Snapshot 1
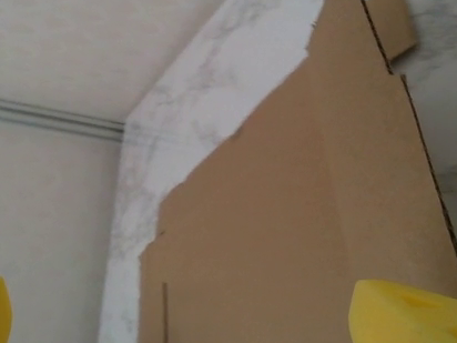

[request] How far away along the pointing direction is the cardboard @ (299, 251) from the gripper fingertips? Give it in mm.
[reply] about 128 millimetres
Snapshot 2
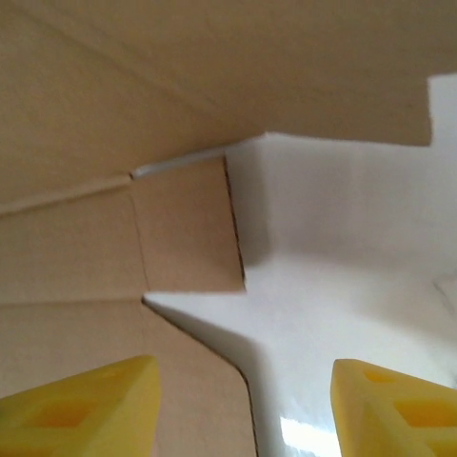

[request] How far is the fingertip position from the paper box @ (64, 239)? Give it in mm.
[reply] about 117 millimetres
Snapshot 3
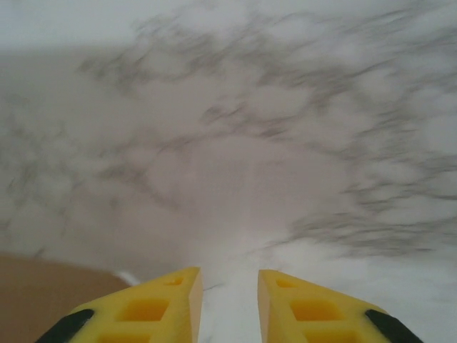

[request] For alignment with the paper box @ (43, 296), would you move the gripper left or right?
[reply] left
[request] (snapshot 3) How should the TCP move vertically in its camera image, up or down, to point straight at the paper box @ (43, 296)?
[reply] down
